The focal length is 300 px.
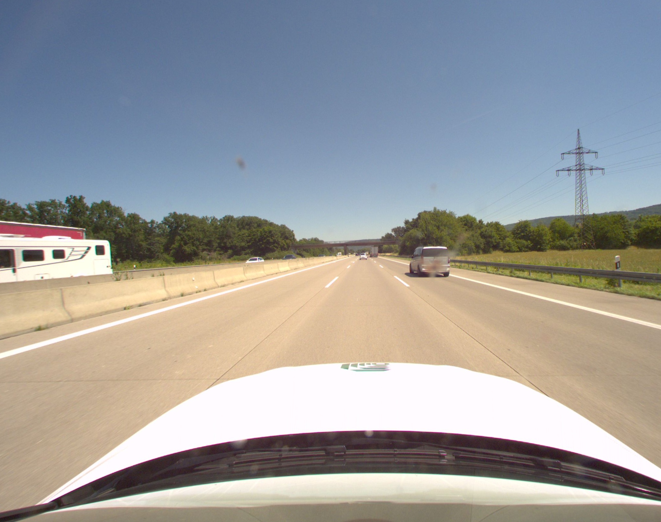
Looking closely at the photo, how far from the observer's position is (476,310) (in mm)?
7320

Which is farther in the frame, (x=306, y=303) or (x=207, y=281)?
(x=207, y=281)

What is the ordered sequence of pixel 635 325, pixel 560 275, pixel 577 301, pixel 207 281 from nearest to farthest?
1. pixel 635 325
2. pixel 577 301
3. pixel 207 281
4. pixel 560 275

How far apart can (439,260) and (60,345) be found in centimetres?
1527

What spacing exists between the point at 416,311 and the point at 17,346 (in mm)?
7757

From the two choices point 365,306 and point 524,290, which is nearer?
point 365,306

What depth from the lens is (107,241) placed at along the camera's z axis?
1980cm

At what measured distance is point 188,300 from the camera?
10.8m

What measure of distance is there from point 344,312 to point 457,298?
410 centimetres

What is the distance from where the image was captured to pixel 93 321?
774 cm

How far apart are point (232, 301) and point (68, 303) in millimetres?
3835

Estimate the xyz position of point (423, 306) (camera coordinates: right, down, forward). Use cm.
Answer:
(267, 125, 820)

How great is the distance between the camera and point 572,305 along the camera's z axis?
24.9 feet

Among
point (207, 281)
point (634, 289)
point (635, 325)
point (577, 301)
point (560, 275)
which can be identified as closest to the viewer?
point (635, 325)

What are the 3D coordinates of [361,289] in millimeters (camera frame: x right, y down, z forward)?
(1384, 1159, 12424)

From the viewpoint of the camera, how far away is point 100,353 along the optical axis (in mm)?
5224

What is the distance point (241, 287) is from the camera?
47.2 feet

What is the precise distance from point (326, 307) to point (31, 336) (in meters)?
5.95

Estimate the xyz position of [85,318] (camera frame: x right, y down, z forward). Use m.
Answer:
(-5.93, 1.38, 8.07)

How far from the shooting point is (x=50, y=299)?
24.6 feet

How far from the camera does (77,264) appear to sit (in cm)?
1781

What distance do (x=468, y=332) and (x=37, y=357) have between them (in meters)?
6.99
